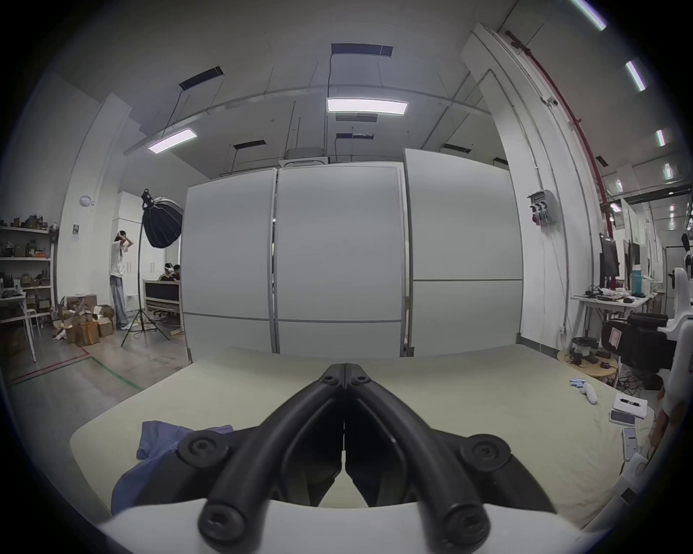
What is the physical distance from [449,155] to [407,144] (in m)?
6.182

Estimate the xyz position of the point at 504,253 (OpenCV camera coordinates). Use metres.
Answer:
(1.408, -0.219, 1.468)

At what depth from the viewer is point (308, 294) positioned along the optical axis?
1496 millimetres

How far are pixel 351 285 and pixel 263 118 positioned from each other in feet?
20.291

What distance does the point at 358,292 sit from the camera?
58.63 inches

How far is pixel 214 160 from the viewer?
6.240 metres

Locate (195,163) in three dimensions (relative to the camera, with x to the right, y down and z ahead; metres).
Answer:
(-6.234, -4.721, 6.097)

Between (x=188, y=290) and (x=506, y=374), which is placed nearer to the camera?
(x=506, y=374)

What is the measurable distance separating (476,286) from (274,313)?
64.55 inches

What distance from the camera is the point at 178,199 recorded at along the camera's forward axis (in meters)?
5.973

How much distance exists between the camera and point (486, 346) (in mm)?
1472

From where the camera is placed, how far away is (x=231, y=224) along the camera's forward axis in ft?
4.875

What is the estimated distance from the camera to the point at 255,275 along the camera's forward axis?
1.488 meters

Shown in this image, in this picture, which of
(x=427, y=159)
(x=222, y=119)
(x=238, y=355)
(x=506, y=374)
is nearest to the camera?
(x=506, y=374)

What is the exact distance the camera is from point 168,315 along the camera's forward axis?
349.6 centimetres

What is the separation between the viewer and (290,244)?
1.493 m

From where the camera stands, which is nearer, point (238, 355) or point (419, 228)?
point (238, 355)

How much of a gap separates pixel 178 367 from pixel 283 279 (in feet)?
5.178

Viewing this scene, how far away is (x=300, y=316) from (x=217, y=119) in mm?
6546

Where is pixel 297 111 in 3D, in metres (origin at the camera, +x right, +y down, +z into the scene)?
(-1.388, -4.716, 4.451)

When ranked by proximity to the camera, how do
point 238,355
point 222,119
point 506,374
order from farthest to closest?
1. point 222,119
2. point 238,355
3. point 506,374

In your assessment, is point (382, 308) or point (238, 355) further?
point (382, 308)

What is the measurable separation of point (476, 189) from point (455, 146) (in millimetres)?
6536
